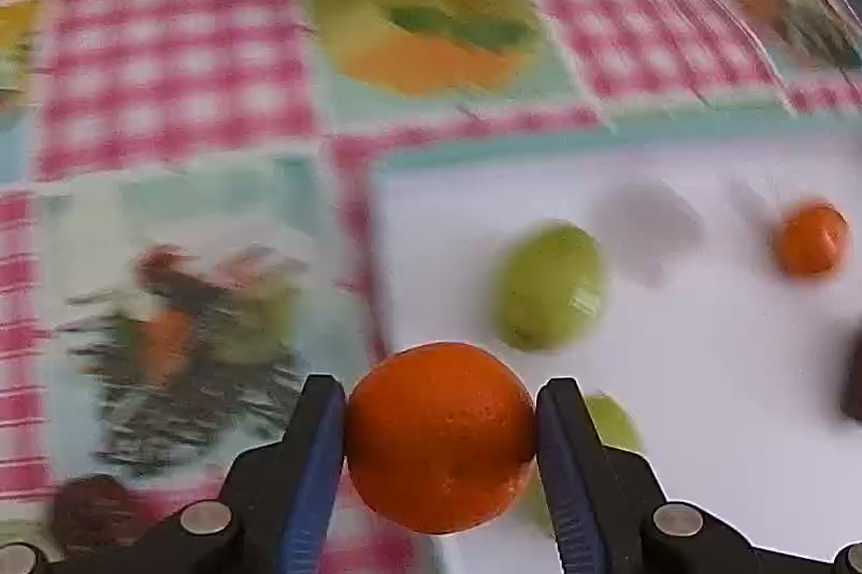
Which way, left or right, is the wrong direction to pan the camera to centre the white tray at (722, 362)?
Answer:
left
Pushing the white tray at (722, 362) rightward: does that bring it nearer the image centre?
Answer:
no
With pixel rows counted downward from the top edge, which has the larger row number, the orange at (442, 426) or the green fruit at (549, 295)?
Answer:
the orange
